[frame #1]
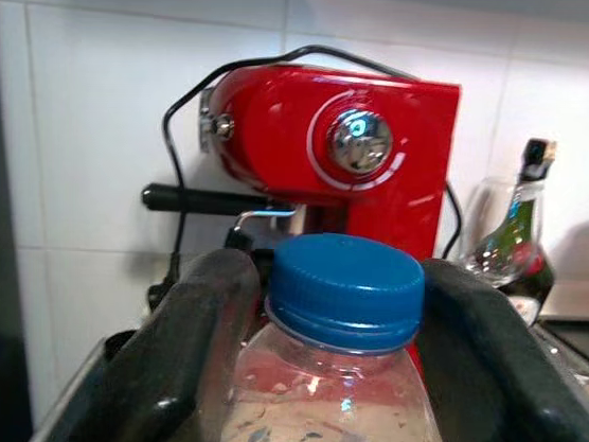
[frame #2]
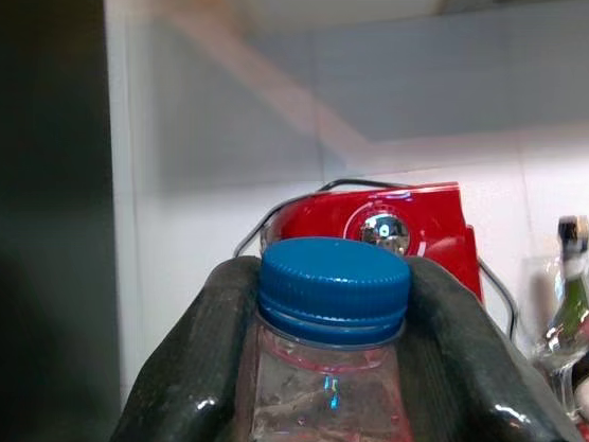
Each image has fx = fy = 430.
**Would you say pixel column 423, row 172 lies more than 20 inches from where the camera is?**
Yes

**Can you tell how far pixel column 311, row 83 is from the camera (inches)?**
About 26.3 inches

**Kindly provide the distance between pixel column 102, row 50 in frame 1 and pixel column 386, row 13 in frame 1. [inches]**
About 13.4 inches

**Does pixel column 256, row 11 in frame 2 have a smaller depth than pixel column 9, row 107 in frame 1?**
No

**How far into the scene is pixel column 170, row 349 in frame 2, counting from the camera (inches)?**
About 2.5 inches

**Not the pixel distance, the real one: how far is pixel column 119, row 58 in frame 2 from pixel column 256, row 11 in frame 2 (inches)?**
About 9.5 inches

